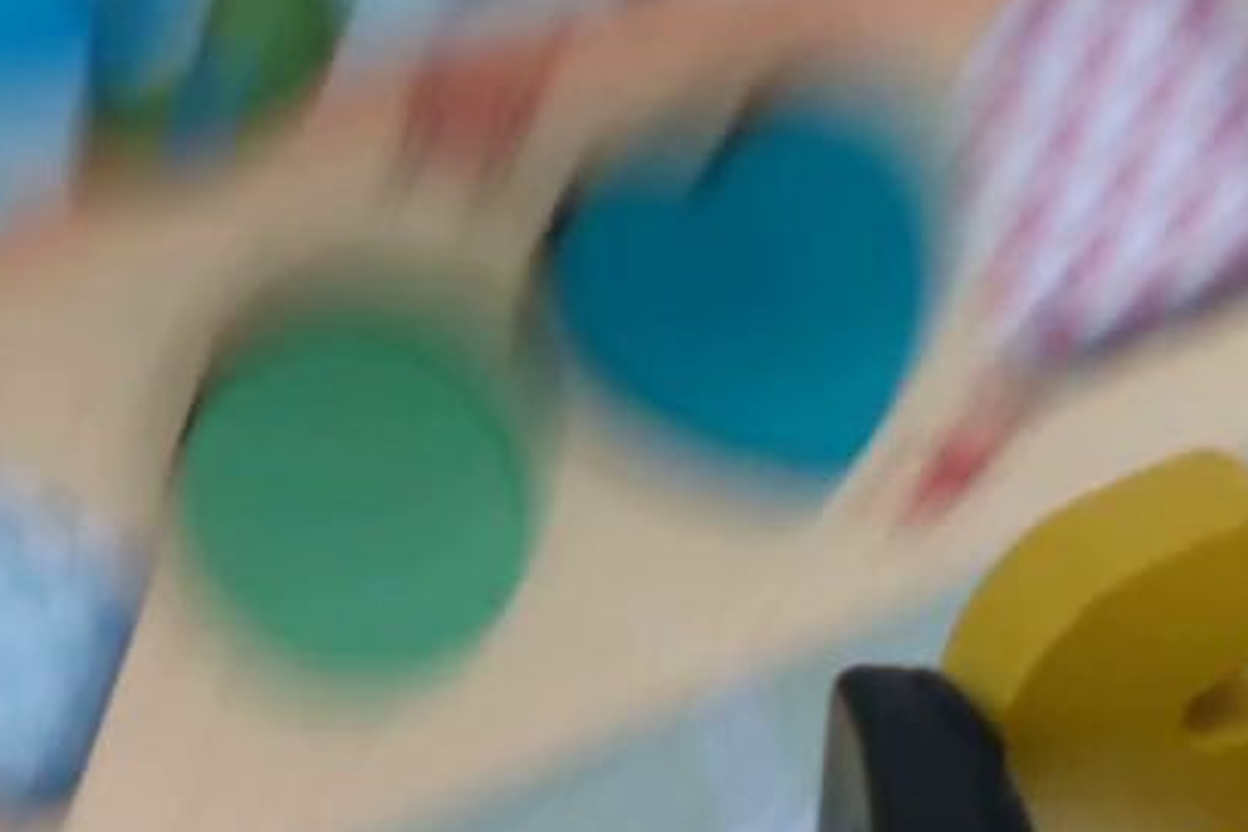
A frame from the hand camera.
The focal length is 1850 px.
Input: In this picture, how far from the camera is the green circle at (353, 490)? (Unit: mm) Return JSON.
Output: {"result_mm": 191}
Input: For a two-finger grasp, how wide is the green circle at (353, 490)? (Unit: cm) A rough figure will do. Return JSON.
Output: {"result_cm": 4}
